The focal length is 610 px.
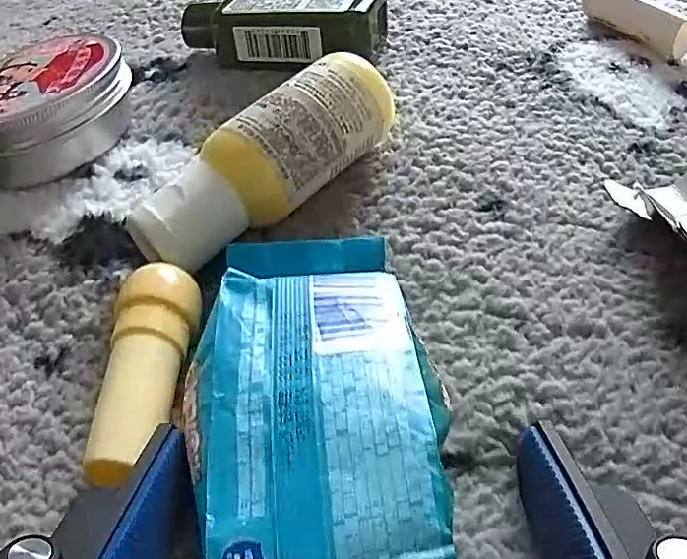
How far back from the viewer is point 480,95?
0.682 feet

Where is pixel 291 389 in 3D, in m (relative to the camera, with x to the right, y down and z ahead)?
(-0.010, 0.020, 0.111)

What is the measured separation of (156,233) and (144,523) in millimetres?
75

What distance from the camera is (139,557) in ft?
0.287

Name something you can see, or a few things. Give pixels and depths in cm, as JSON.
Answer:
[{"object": "blue packet", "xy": [320, 455], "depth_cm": 10.0}]

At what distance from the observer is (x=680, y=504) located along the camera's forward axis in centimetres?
10.3

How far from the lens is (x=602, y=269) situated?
0.489 feet

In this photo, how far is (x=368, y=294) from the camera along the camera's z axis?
131 mm

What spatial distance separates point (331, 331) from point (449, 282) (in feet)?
0.136

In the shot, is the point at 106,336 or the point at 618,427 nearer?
the point at 618,427

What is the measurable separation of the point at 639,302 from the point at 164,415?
116 millimetres

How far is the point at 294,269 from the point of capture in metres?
0.143

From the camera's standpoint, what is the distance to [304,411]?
107mm

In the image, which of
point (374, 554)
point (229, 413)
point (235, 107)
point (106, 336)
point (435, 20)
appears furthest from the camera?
point (435, 20)

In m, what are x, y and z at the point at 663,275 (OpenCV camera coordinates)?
(0.085, -0.001, 0.145)

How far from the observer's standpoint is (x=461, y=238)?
16.0cm

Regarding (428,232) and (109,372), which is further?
(428,232)

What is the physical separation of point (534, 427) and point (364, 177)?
9.6 centimetres
